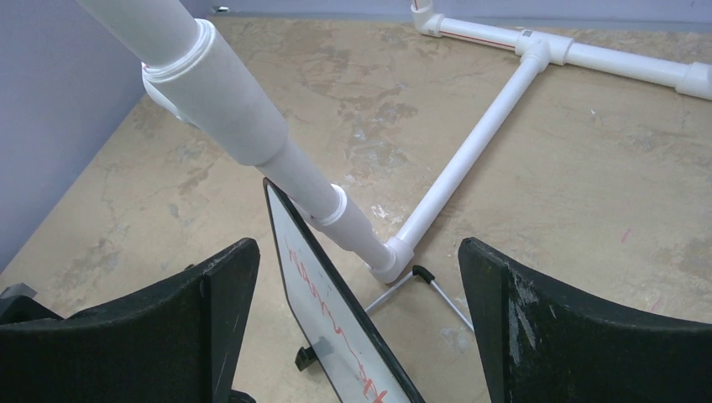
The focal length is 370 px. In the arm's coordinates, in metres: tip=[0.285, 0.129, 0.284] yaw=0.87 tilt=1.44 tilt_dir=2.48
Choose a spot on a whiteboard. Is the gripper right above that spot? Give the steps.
Whiteboard: pixel (372, 377)
Spot straight below the gripper: (444, 384)
Gap right in the image ≈ -0.022 m
Gap up in the image ≈ -0.022 m
Image right, in the arm's axes = (cos(yaw), sin(yaw)) = (cos(0.87), sin(0.87)) = (0.645, 0.764)
Image up, in the arm's axes = (-sin(yaw), cos(yaw)) = (-0.764, 0.645)
Move = gap right × image right + gap up × image up = -0.022 × (0.645, 0.764) + (-0.022) × (-0.764, 0.645) = (0.003, -0.031) m
Goal = tip + move = (0.285, 0.129) + (0.003, -0.031) = (0.288, 0.098) m
Distance to move = √(0.003² + (-0.031)²) = 0.031 m
Lined up (within 0.02 m)? 0.031 ≥ 0.02, so no
